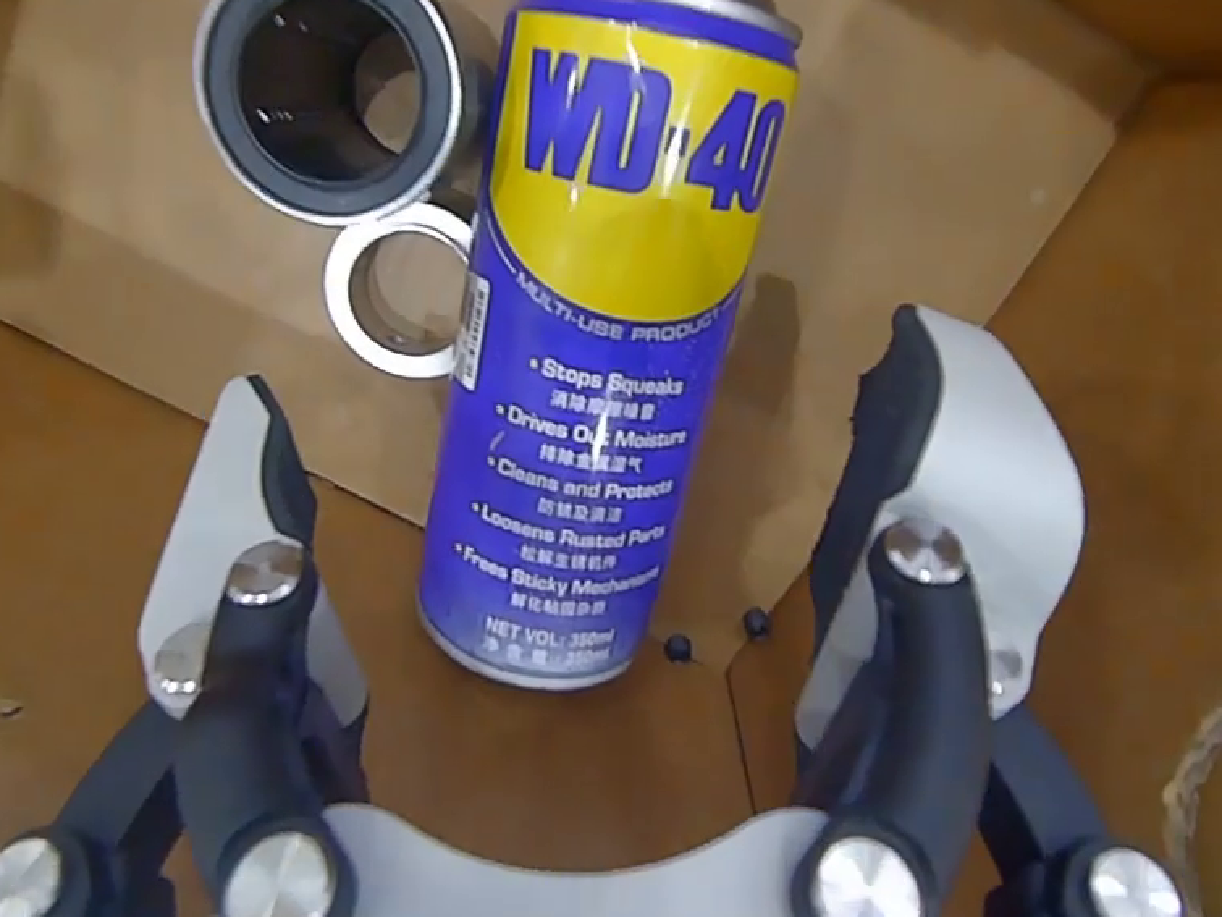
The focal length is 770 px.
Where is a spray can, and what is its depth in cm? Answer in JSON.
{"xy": [650, 63], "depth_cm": 13.9}
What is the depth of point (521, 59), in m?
0.15
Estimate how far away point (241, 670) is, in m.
0.07
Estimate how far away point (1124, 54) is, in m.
0.19
